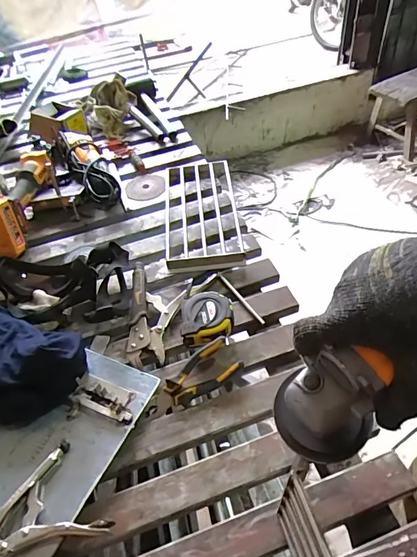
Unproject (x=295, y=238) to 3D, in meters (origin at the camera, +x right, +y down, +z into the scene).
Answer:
(0.444, -0.202, 2.018)

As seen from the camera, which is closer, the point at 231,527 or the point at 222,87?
the point at 231,527

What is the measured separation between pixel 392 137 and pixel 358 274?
2.42 metres

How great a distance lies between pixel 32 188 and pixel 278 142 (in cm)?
192.7

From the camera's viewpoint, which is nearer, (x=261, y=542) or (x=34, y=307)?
(x=261, y=542)

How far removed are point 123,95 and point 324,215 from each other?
1301 millimetres

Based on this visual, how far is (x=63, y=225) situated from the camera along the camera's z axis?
2.835ft

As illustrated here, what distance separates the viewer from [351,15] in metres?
2.08

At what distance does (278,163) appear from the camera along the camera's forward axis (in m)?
2.40

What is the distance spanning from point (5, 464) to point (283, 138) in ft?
7.83

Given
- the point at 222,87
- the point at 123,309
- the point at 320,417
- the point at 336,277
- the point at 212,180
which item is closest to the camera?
the point at 320,417

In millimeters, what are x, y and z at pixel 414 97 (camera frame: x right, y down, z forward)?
(1030, -903, 1990)

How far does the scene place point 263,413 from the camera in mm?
565

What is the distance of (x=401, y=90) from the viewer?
204.3 cm

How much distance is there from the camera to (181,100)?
239.8cm

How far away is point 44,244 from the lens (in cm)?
84.3

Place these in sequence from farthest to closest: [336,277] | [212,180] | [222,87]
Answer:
1. [222,87]
2. [336,277]
3. [212,180]

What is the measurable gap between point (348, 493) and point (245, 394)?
0.18 m

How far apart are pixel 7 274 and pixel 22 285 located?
1.34 inches

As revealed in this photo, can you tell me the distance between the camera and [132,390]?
0.59 m

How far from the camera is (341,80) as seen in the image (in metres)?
2.35

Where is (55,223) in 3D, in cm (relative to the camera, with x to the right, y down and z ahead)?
(-33.3, -12.1, 87.0)

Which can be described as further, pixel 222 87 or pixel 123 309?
pixel 222 87
